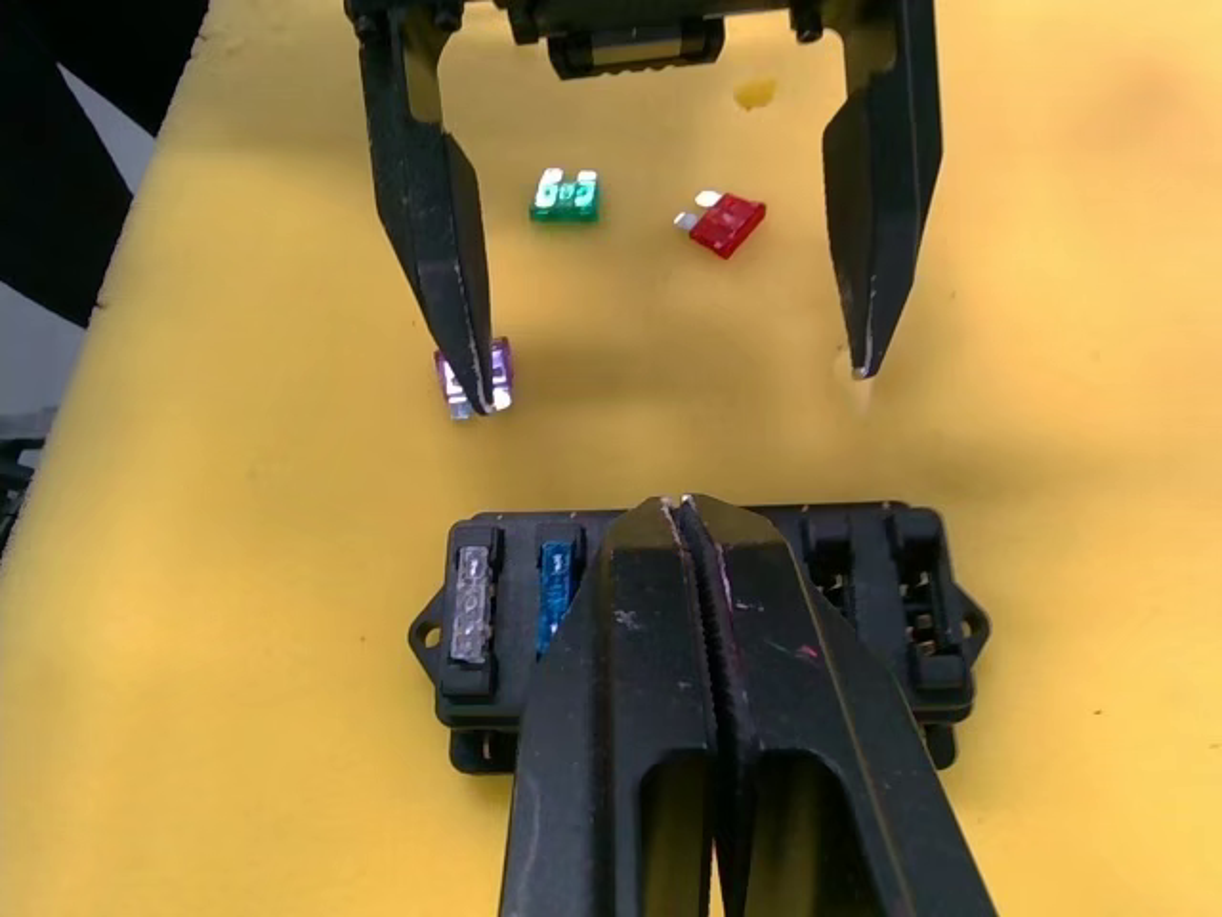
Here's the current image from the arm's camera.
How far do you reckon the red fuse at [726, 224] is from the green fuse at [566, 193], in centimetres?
4.4 cm
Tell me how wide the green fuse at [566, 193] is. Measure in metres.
0.018 m
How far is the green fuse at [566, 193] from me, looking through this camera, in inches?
8.0 in
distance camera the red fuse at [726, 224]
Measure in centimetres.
19.6 cm
